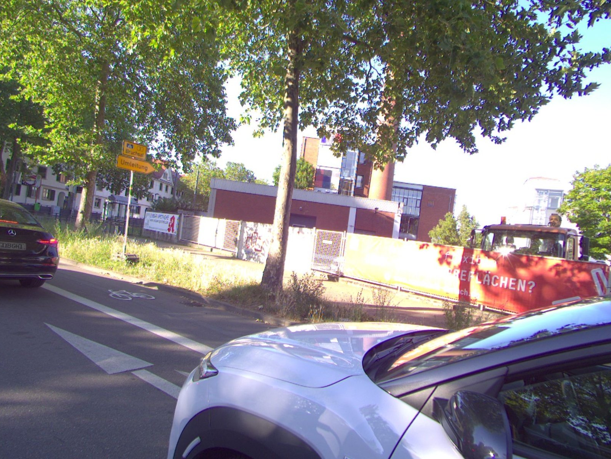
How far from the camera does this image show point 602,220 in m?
24.5

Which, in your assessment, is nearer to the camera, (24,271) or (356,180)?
(24,271)

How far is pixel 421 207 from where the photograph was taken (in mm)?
62612

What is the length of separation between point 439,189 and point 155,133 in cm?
5232

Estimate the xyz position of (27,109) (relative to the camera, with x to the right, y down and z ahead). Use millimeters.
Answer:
(-23323, -9658, 31738)

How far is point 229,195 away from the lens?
29855 millimetres

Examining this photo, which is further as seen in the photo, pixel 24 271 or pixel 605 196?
pixel 605 196

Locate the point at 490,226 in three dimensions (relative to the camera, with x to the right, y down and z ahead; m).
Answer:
(5.47, -0.09, 11.15)

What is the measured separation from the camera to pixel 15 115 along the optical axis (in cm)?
2891

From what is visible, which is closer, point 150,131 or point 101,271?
point 101,271

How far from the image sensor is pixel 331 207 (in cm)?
2955

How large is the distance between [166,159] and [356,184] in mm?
46348

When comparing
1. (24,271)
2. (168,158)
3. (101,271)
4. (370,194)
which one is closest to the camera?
(24,271)

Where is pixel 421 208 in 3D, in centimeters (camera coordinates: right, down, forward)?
(1922, -333, 6259)

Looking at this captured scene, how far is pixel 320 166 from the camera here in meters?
54.7

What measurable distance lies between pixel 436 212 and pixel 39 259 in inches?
2450

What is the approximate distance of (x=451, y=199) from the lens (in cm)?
6234

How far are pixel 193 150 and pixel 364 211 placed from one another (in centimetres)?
1456

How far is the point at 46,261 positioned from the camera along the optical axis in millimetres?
6006

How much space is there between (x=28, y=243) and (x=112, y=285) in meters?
2.60

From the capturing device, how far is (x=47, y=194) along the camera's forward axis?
186 ft

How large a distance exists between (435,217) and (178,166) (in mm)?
50778

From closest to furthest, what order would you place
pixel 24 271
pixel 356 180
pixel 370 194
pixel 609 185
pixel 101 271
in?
pixel 24 271
pixel 101 271
pixel 609 185
pixel 370 194
pixel 356 180
